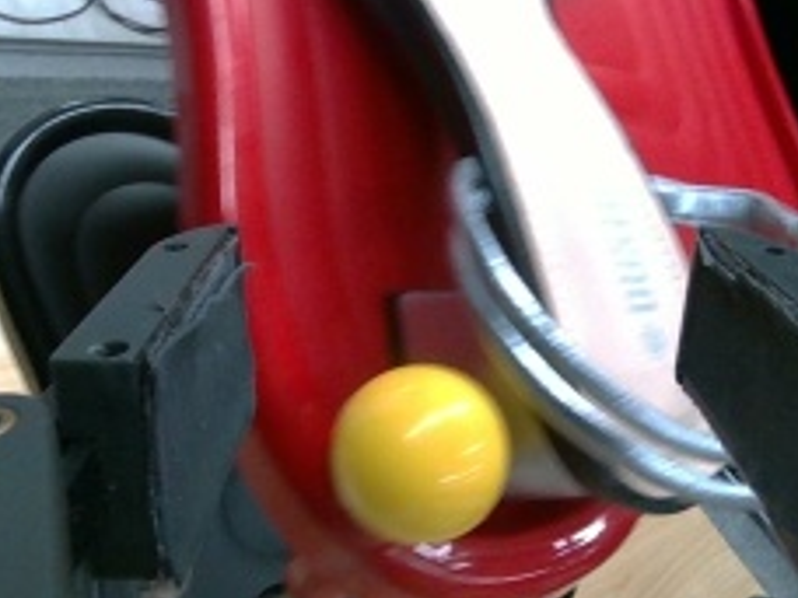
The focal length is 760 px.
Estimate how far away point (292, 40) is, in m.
0.173
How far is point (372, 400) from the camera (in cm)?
13.2
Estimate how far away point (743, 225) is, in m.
0.184
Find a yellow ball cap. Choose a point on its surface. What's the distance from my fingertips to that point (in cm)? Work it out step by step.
Where the fingertips would meet: at (453, 257), depth ~ 10.8 cm
Yellow ball cap: at (421, 431), depth ~ 12.7 cm
Ahead = object depth - fingertip depth = 12.7 - 10.8 = 1.9 cm
Right of the fingertips ~ -0.4 cm
Down from the fingertips ~ 2.8 cm
Total distance = sqrt(ahead**2 + right**2 + down**2) = sqrt(1.9**2 + (-0.4)**2 + 2.8**2) = 3.4 cm
